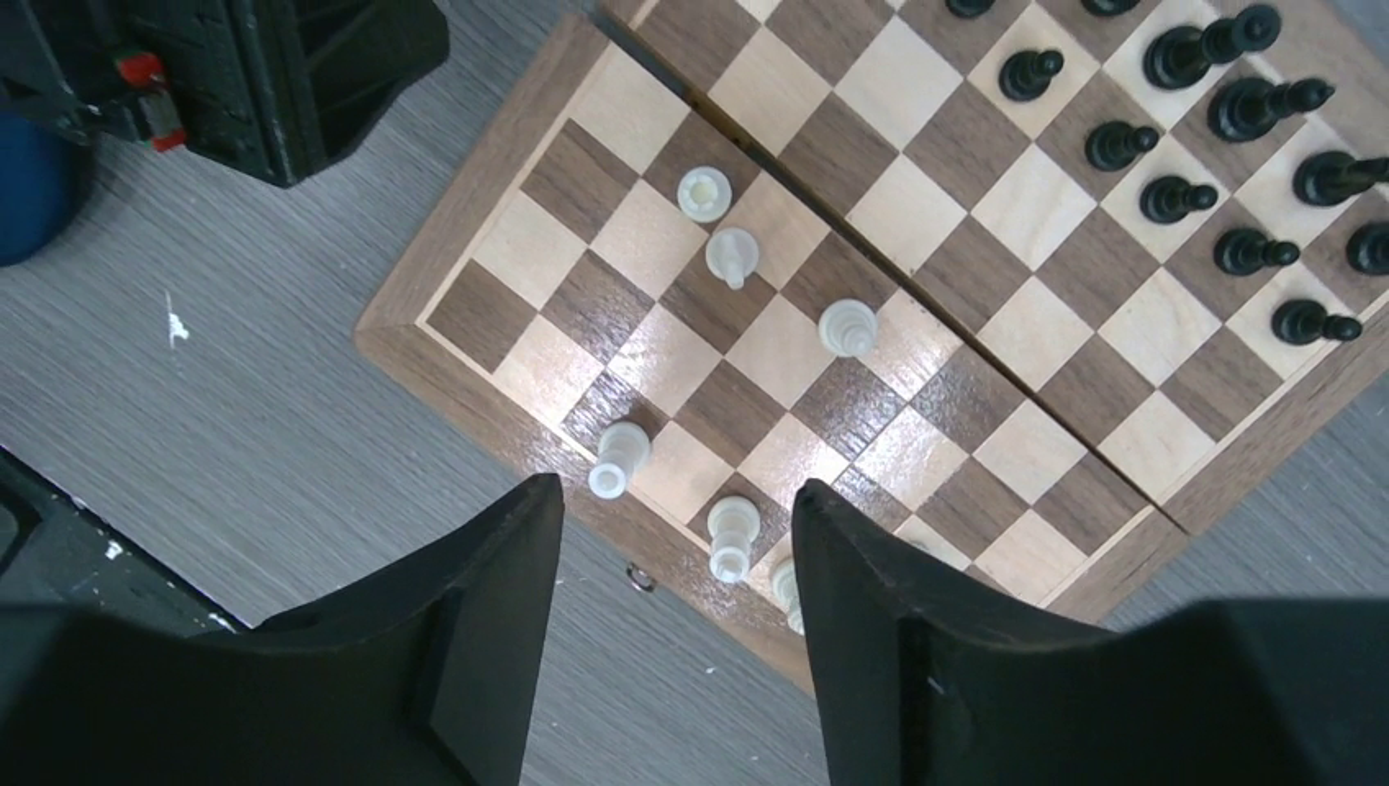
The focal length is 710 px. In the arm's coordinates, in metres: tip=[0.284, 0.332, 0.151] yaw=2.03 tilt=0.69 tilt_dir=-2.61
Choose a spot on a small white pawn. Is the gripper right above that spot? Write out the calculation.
Small white pawn: at (624, 442)
Spot straight below the gripper: (693, 394)
Error right in the image ≈ -0.024 m
Error up in the image ≈ -0.016 m
Image right, in the arm's axes = (cos(yaw), sin(yaw)) = (cos(2.03), sin(2.03)) = (-0.443, 0.896)
Image up, in the arm's axes = (-sin(yaw), cos(yaw)) = (-0.896, -0.443)
Move = error right × image right + error up × image up = -0.024 × (-0.443, 0.896) + (-0.016) × (-0.896, -0.443) = (0.025, -0.014) m
Goal = tip + move = (0.284, 0.332) + (0.025, -0.014) = (0.309, 0.318) m
Distance to move = √(0.025² + (-0.014)²) = 0.029 m
Lined up (within 0.02 m)? 0.029 ≥ 0.02, so no
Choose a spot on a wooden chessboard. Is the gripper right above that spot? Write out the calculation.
Wooden chessboard: at (557, 323)
Spot straight below the gripper: (693, 394)
Error right in the image ≈ -0.049 m
Error up in the image ≈ 0.025 m
Image right, in the arm's axes = (cos(yaw), sin(yaw)) = (cos(2.03), sin(2.03)) = (-0.443, 0.896)
Image up, in the arm's axes = (-sin(yaw), cos(yaw)) = (-0.896, -0.443)
Move = error right × image right + error up × image up = -0.049 × (-0.443, 0.896) + 0.025 × (-0.896, -0.443) = (-0.001, -0.055) m
Goal = tip + move = (0.284, 0.332) + (-0.001, -0.055) = (0.283, 0.277) m
Distance to move = √((-0.001)² + (-0.055)²) = 0.055 m
Lined up (within 0.02 m)? 0.055 ≥ 0.02, so no
